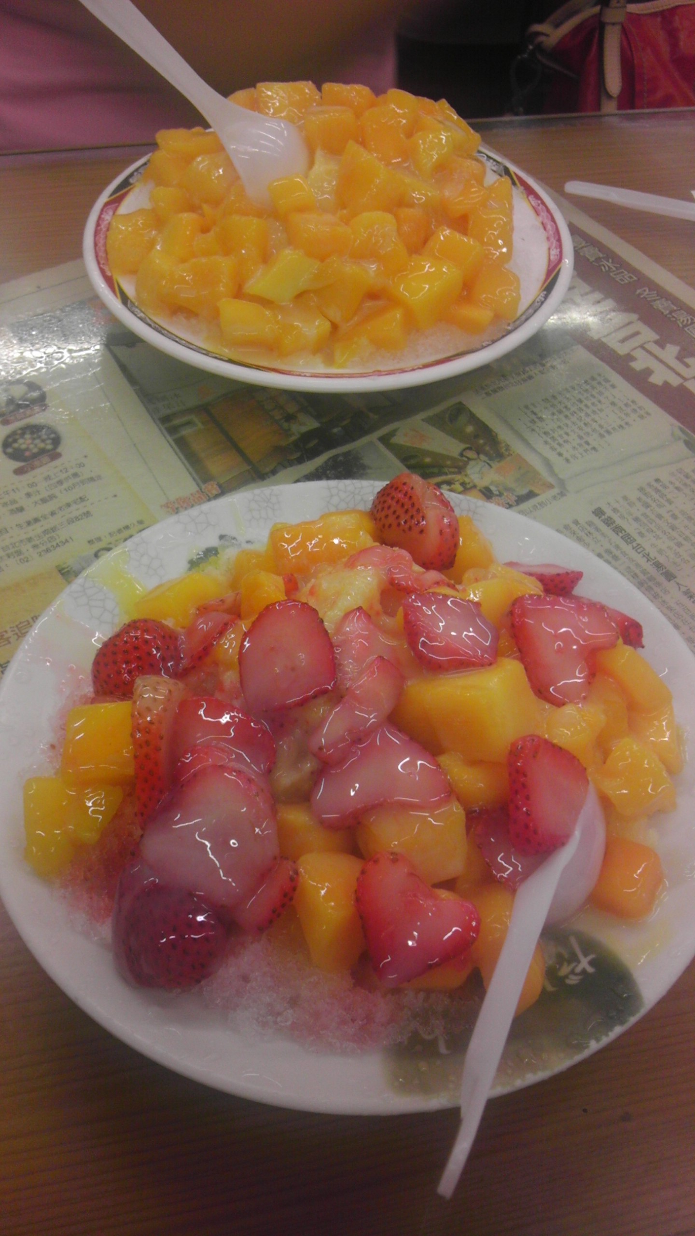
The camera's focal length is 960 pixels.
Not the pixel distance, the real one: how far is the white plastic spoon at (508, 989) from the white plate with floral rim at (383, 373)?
approx. 0.292 m
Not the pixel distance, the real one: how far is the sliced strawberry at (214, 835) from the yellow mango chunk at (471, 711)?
approx. 0.085 m
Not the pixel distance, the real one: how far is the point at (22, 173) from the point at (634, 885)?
approx. 0.549 m
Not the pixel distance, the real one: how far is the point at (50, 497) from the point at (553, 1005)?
approx. 0.322 m
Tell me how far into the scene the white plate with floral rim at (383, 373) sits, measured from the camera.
approx. 0.448 m
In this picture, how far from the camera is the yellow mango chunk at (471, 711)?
approx. 0.291 m
